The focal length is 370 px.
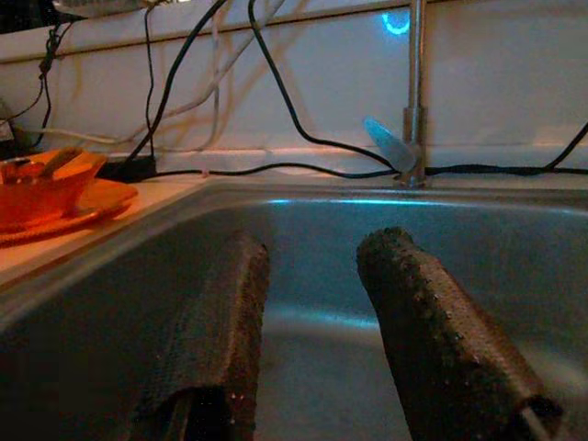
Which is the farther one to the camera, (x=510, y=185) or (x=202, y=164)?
(x=202, y=164)

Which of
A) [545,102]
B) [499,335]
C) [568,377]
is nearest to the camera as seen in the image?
[499,335]

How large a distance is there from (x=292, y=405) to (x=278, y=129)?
1.099ft

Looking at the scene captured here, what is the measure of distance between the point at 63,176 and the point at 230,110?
233mm

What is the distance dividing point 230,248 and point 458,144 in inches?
16.13

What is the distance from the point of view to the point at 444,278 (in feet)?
0.24

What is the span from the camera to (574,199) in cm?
33.9

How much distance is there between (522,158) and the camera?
41.1 cm

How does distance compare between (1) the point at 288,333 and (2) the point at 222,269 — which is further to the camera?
(1) the point at 288,333

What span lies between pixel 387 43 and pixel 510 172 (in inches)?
7.83

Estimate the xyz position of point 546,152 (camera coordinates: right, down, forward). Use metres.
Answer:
(0.274, -0.069, 0.401)

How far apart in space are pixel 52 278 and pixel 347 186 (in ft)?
1.01

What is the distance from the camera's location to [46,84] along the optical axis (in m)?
0.60

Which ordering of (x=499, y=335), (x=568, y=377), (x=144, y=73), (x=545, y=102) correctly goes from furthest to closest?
1. (x=144, y=73)
2. (x=545, y=102)
3. (x=568, y=377)
4. (x=499, y=335)

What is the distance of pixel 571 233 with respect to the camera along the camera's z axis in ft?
1.07

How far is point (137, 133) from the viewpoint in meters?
0.56

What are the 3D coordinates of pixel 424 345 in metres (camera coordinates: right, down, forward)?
(0.024, 0.024, 0.067)

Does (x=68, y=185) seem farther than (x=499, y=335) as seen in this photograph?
Yes

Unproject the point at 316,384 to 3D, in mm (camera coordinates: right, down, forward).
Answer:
(22, 167, 368)

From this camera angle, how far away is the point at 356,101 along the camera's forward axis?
1.459ft

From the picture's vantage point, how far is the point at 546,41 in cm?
36.6

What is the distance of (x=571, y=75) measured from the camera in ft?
1.21

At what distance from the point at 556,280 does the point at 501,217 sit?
73 millimetres
